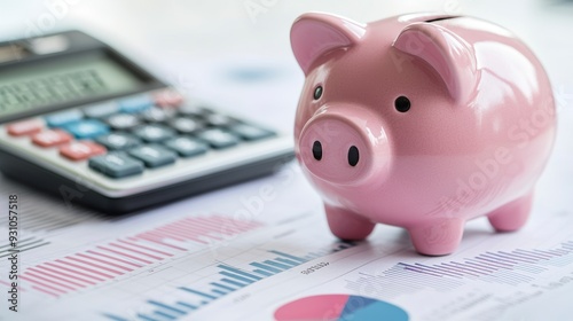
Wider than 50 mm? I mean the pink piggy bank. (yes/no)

yes

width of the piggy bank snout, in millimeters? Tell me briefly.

The piggy bank snout: about 41 mm.

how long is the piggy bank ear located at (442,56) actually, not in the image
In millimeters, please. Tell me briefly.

Roughly 41 mm at its longest.

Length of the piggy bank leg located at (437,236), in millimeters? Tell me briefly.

Best guess, 26 mm.

